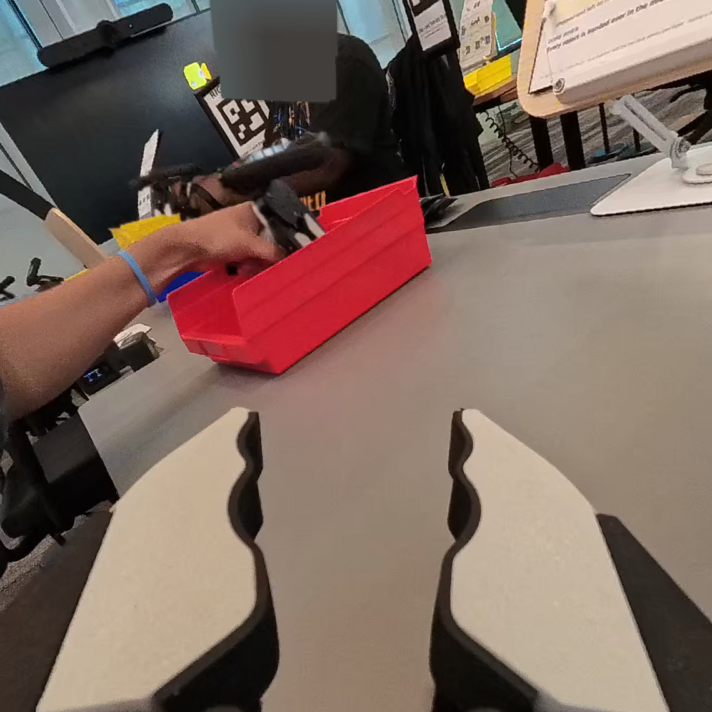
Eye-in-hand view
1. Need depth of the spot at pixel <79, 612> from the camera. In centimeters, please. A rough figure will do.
7
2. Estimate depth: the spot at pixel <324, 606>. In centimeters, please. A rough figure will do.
24
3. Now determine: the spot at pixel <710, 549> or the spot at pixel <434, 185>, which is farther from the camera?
spot at pixel <434, 185>
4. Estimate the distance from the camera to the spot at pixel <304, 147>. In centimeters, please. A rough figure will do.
59
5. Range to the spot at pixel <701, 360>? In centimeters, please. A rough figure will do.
29
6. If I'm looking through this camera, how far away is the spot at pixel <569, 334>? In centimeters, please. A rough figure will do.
38
